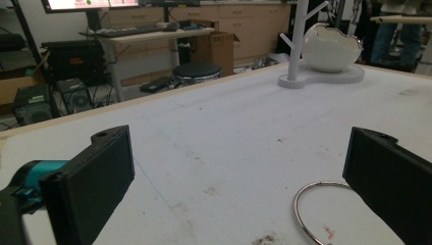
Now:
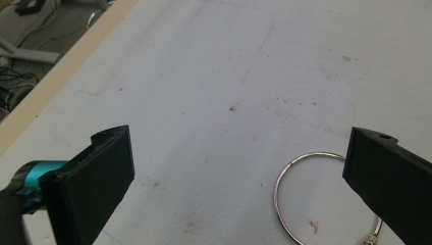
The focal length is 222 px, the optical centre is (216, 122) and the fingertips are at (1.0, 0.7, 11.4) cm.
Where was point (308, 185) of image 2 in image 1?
[331, 202]
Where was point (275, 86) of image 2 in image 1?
[321, 139]
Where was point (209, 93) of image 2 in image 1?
[265, 128]
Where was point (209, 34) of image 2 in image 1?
[278, 103]
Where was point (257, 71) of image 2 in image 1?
[308, 128]
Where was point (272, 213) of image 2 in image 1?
[290, 209]
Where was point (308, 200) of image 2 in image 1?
[328, 212]
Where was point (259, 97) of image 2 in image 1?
[305, 141]
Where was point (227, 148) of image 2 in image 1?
[266, 158]
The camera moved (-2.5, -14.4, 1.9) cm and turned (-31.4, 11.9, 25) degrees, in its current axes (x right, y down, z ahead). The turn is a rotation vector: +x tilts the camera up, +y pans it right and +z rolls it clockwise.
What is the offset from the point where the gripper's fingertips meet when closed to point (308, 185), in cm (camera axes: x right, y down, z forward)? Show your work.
Same point in image 1: (331, 202)
Lens distortion: small
Without the rotation = (331, 202) rotated by (31.4, -11.9, -25) degrees = (274, 36)
Parallax in y = 36 - 185 = -149 px
Pixels from centre = 36 - 122 = -86 px
Depth = (focal length * move down - pixels from centre * move ahead) / parallax = (222 * (-14.4) - (-86) * 1.9) / (-149) = (-3196.8 - (-163.4)) / (-149) = -3033.4 / (-149) = 20.4 cm
Right of the camera = (x - centre x) * depth / focal length = (308 - 216) * 20.4 / 222 = 8.5 cm
Down from the camera = (y - centre y) * depth / focal length = (185 - 122) * 20.4 / 222 = 5.8 cm
Offset = (right, down, depth) - fingertips = (8.5, 5.8, 20.4) - (1.0, 0.7, 11.4) = (7.5, 5.1, 9.0) cm
Between the fingers? no
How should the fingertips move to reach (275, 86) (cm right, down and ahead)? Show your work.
Same point in image 1: (321, 139)
Lens distortion: small
Without the rotation = (321, 139) rotated by (31.4, -11.9, -25) degrees = (251, -27)
Parallax in y = -27 - 86 = -113 px
Pixels from centre = -27 - 122 = -149 px
Depth = (focal length * move down - pixels from centre * move ahead) / parallax = (222 * (-14.4) - (-149) * 1.9) / (-113) = (-3196.8 - (-283.1)) / (-113) = -2913.7 / (-113) = 25.8 cm
Right of the camera = (x - centre x) * depth / focal length = (275 - 216) * 25.8 / 222 = 6.9 cm
Down from the camera = (y - centre y) * depth / focal length = (86 - 122) * 25.8 / 222 = -4.2 cm
Offset = (right, down, depth) - fingertips = (6.9, -4.2, 25.8) - (1.0, 0.7, 11.4) = (5.9, -4.9, 14.4) cm
Between the fingers? no
